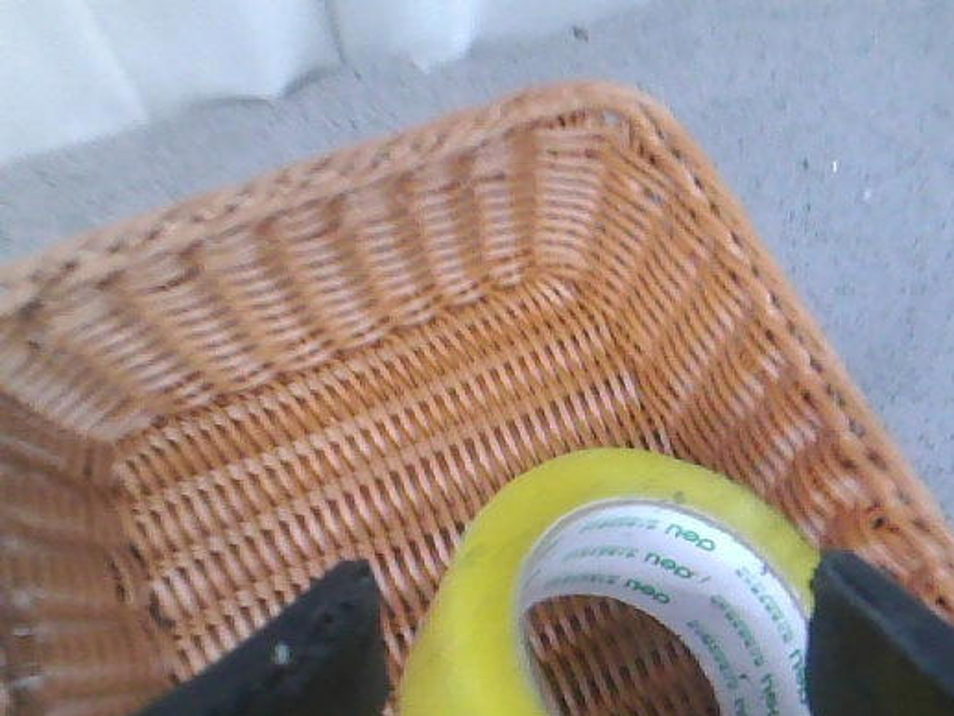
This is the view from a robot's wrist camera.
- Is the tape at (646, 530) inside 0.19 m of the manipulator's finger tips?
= yes
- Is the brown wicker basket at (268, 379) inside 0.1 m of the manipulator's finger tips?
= no
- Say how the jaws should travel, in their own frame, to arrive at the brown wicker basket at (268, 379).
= left: 0.103 m; down: 0.025 m; forward: 0.188 m
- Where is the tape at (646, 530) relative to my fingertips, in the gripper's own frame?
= right: 0.016 m; down: 0.041 m; forward: 0.111 m
